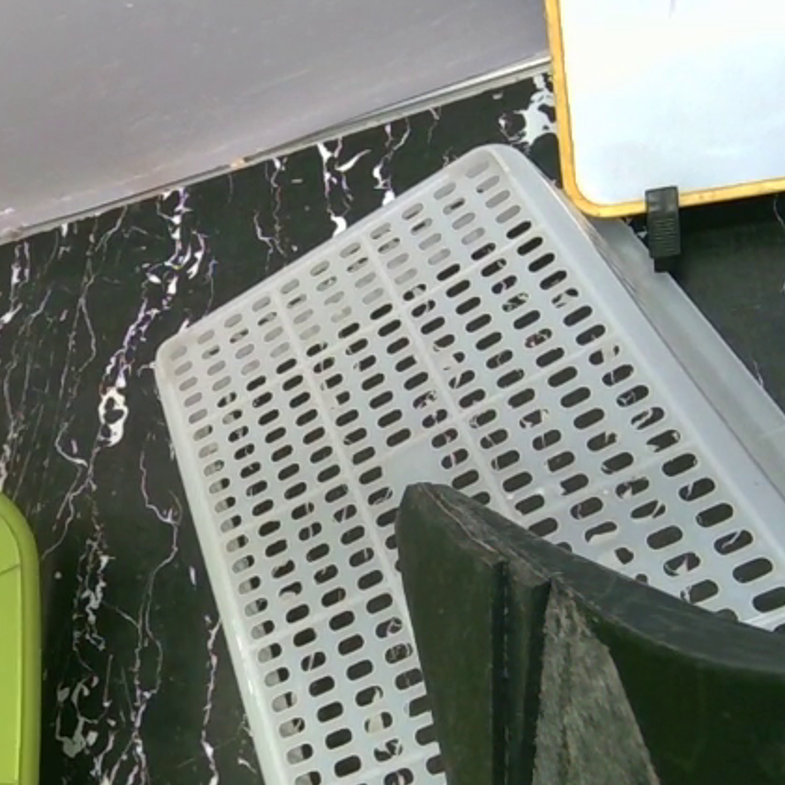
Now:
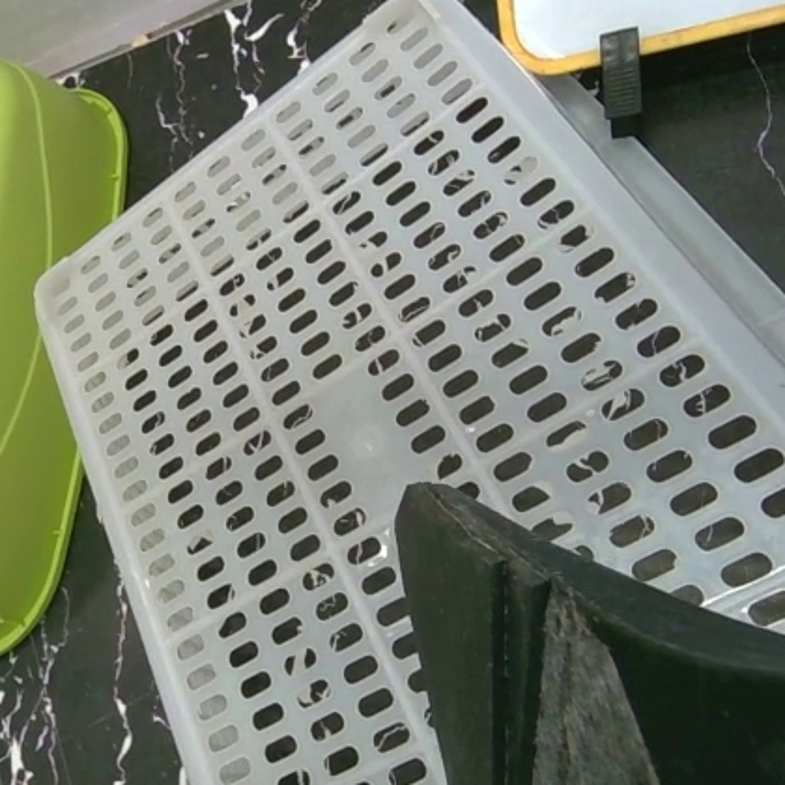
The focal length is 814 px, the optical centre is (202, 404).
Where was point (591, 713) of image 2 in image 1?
on the gripper
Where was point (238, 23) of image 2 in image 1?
[329, 155]
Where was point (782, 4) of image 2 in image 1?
out of view
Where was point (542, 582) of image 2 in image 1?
on the gripper
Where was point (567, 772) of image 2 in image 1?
on the gripper
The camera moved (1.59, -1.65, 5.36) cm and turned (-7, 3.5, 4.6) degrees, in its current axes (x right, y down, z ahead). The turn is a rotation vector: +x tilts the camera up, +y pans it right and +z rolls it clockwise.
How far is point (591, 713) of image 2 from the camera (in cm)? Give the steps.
Match in image 1: it moves with the camera, so can't triangulate
Depth: about 8.0 cm
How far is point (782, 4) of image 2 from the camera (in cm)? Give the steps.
Match in image 1: out of view, so can't triangulate
Depth: about 28.2 cm
